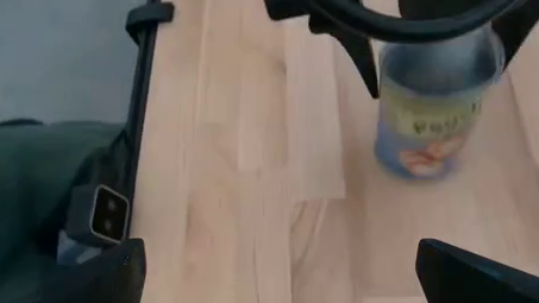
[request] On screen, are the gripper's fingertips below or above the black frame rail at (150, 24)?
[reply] below
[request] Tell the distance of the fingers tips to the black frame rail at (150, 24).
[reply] 427 millimeters
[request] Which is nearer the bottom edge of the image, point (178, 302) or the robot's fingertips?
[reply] point (178, 302)
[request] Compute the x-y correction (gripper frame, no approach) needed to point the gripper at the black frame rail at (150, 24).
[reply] left by 131 millimeters / up by 76 millimeters
